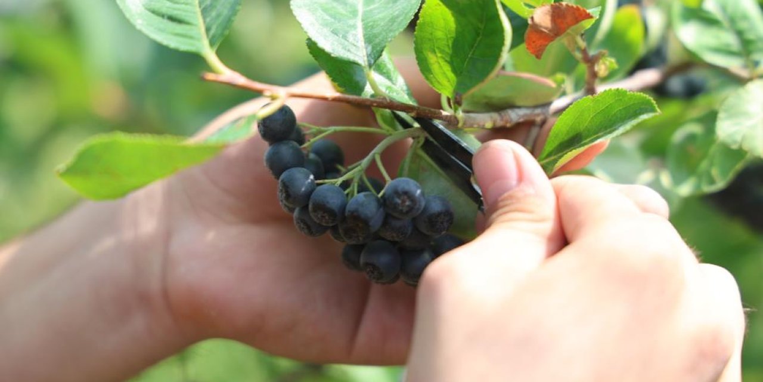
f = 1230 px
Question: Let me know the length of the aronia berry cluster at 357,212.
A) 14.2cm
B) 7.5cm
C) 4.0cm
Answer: B

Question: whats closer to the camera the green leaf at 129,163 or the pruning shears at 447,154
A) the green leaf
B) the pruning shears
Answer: A

